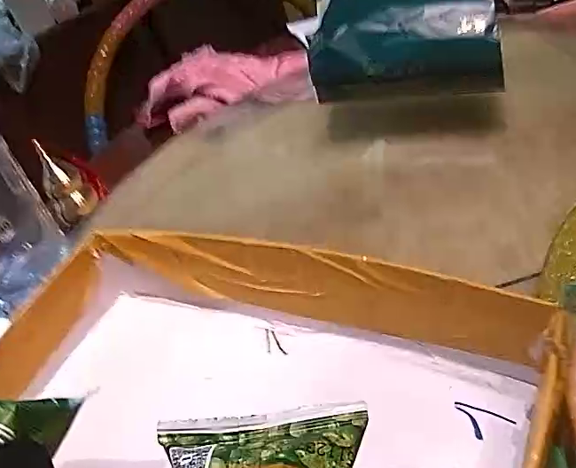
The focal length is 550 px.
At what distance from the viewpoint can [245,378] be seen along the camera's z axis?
0.216m

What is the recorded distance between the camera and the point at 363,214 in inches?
13.52

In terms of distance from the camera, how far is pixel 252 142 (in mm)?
464

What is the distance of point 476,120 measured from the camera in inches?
15.66

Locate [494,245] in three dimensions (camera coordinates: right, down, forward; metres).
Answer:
(0.114, 0.002, 0.290)

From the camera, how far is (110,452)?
0.670 feet

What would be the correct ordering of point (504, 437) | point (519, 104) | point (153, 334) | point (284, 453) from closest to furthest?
point (284, 453) < point (504, 437) < point (153, 334) < point (519, 104)

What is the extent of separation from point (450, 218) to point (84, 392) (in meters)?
0.225

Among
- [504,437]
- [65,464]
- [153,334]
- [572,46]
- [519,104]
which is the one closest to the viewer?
[504,437]

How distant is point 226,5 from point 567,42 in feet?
3.551

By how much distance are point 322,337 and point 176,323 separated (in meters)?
0.074

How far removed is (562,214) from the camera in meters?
0.294

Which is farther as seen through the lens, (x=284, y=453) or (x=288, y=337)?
(x=288, y=337)

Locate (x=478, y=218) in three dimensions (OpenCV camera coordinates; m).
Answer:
(0.112, -0.013, 0.311)

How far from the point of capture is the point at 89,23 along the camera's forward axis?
113.0 centimetres

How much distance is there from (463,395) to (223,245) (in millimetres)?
114

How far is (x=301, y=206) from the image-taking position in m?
0.369

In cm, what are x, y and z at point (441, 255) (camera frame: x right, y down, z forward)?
(8.5, 1.0, 29.5)

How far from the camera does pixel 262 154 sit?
1.450ft

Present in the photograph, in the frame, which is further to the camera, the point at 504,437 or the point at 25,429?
the point at 504,437

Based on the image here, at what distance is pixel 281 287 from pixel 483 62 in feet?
0.782

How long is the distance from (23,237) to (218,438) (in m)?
0.314

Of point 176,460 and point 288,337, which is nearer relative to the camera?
point 176,460
